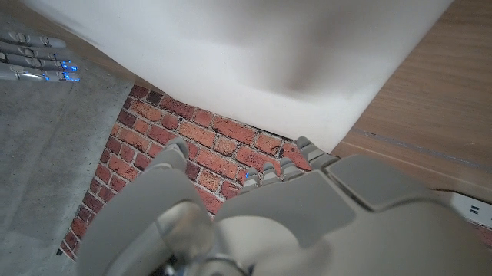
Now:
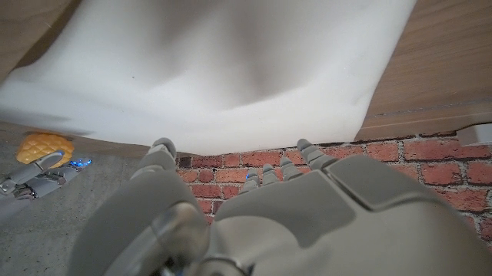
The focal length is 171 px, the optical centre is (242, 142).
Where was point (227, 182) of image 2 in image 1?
[189, 138]
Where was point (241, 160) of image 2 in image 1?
[212, 123]
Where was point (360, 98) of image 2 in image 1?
[360, 92]
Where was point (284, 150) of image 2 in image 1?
[259, 132]
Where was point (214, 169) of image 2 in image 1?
[181, 119]
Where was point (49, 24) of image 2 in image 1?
out of view
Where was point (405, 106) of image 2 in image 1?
[403, 136]
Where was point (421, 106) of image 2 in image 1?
[421, 144]
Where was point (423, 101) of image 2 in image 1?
[427, 138]
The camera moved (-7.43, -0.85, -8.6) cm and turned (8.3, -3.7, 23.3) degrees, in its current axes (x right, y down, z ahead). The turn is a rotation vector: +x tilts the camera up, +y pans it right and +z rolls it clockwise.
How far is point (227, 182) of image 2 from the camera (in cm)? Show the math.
Same point in image 1: (189, 138)
Lens distortion: small
Without the rotation = (189, 138) rotated by (-8.3, 3.7, -23.3) degrees = (208, 181)
Shift in x = 208 - 227 = -19 px
Pixels from centre = 208 - 242 = -34 px
Depth = (focal length * move right - pixels from centre * move ahead) / shift = (171 * (-7.43) - (-34) * (-8.6)) / (-19) = (-1270.53 - 292.4) / (-19) = -1562.93 / (-19) = 82.3 cm
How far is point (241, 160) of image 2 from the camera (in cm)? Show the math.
Same point in image 1: (212, 123)
Lens distortion: small
Without the rotation = (212, 123) rotated by (-8.3, 3.7, -23.3) degrees = (223, 158)
Shift in x = 223 - 241 = -18 px
Pixels from centre = 223 - 242 = -19 px
Depth = (focal length * move right - pixels from centre * move ahead) / shift = (171 * (-7.43) - (-19) * (-8.6)) / (-18) = (-1270.53 - 163.4) / (-18) = -1433.93 / (-18) = 79.7 cm
